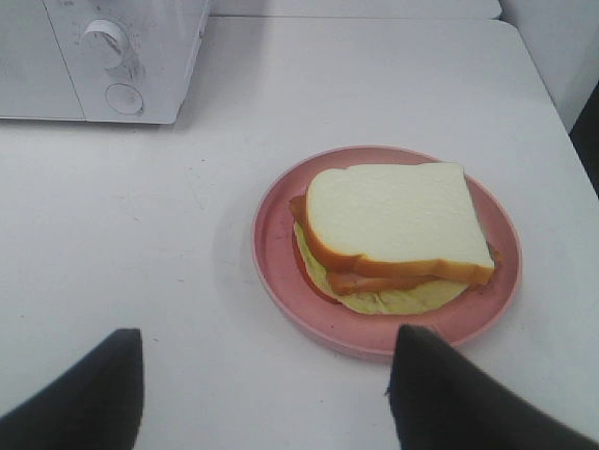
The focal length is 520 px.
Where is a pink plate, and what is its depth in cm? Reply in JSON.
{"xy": [366, 337], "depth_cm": 38.4}
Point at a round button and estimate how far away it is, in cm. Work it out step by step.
Location: (125, 99)
Endpoints: (106, 99), (141, 99)
Size in pixels = 141 − 106 = 35 px
Real size ≈ 3.5 cm
Distance from the camera = focal length × real size ÷ size in pixels = 520 × 3.5 ÷ 35 = 52.0 cm
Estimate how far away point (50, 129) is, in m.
0.55
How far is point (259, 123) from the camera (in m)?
0.55
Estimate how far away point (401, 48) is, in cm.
64.4
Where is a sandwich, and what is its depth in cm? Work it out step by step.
Location: (389, 239)
Endpoints: (295, 250), (480, 228)
Size in pixels = √((480 − 295)² + (250 − 228)²) = 186 px
Real size ≈ 14.1 cm
Distance from the camera = focal length × real size ÷ size in pixels = 520 × 14.1 ÷ 186 = 39.4 cm
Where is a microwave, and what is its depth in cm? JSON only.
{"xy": [30, 59], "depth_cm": 47.9}
